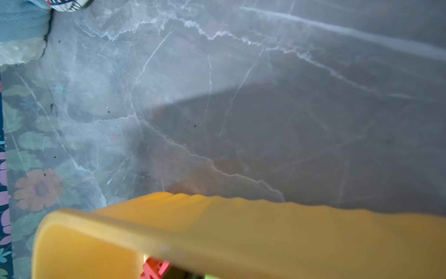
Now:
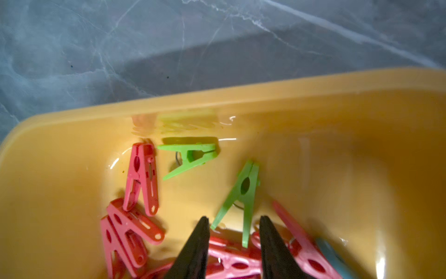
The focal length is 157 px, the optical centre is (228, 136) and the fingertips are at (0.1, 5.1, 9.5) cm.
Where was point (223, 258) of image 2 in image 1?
out of view
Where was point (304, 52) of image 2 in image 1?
[382, 94]
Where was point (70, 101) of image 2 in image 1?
[108, 145]
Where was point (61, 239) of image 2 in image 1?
out of view
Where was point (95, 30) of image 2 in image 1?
[126, 76]
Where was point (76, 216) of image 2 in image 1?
out of view
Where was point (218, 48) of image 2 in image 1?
[252, 92]
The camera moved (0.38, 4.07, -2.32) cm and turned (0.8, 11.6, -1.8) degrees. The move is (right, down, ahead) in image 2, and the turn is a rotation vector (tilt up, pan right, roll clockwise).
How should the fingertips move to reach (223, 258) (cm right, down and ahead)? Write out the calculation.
Same point in image 1: out of view, so can't triangulate
Depth ≈ 11.4 cm
Right of the camera ≈ -0.4 cm
Down from the camera ≈ 8.3 cm
From the fingertips = (right, down, depth) - fingertips = (-0.4, 8.3, 11.4) - (0.1, 5.1, 9.5) = (-0.5, 3.2, 1.9) cm
If I closed now, would that point be between the fingertips? no
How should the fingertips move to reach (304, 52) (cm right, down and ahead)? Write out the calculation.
Same point in image 1: (382, 94)
Lens distortion: small
With the camera's turn undone = (382, 94) rotated by (-0.8, -11.6, 1.8) degrees = (330, 106)
Disparity in y = 106 - 52 = 54 px
Pixels from centre = 106 - 136 = -30 px
Depth = (focal length × move down - pixels from centre × move ahead) / disparity = (157 × 4.07 - (-30) × (-2.32)) / 54 = (638.99 - 69.6) / 54 = 569.39 / 54 = 10.5 cm
Right of the camera ≈ 5.1 cm
Down from the camera ≈ -5.2 cm
From the fingertips = (right, down, depth) - fingertips = (5.1, -5.2, 10.5) - (0.1, 5.1, 9.5) = (5.0, -10.3, 1.0) cm
If I closed now, would that point be between the fingertips? no
